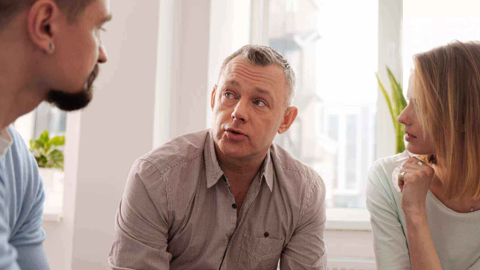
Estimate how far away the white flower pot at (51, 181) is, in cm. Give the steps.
Opposite edges: (48, 168), (48, 196)
Real size: about 17.1 cm
Size in pixels = 196 - 168 = 28 px
Focal length: about 480 px
Depth = focal length * real size / size in pixels = 480 * 17.1 / 28 = 293.1 cm
